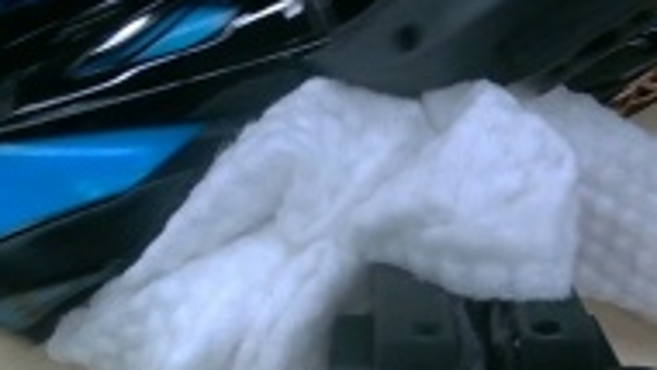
Looking at this photo, what's the depth of the white wet wipe at column 465, row 219?
Answer: Approx. 2.9 inches.
Looking at this photo, what's the depth of pixel column 468, row 223?
Answer: Approx. 2.9 inches.
Looking at this photo, what's the depth of pixel column 32, row 108?
Answer: Approx. 3.7 inches.
Looking at this photo, what's the depth of pixel column 60, row 88?
Answer: Approx. 3.7 inches.
Looking at this photo, what's the depth of pixel column 212, row 229?
Answer: Approx. 3.2 inches.
